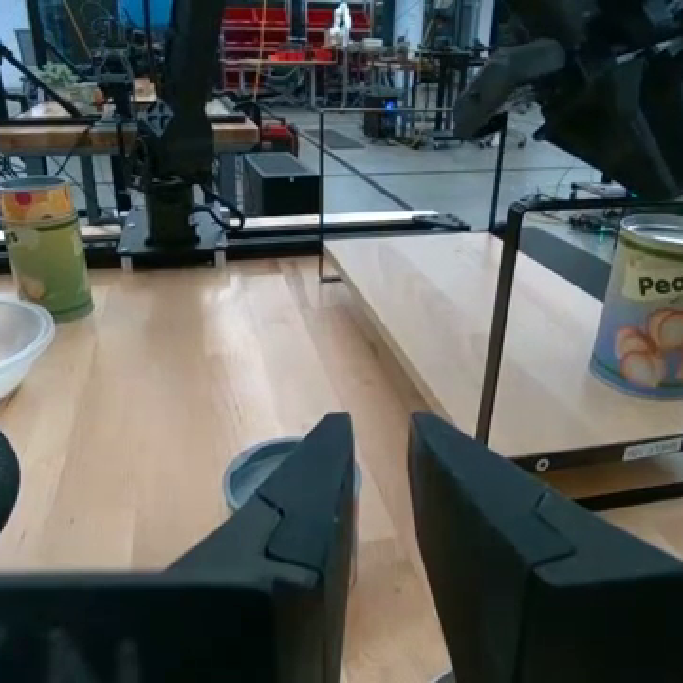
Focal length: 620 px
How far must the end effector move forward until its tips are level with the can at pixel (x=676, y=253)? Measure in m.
That'd be 0.236 metres.
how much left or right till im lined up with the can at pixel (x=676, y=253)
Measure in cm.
About 18.2 centimetres to the right, I think.
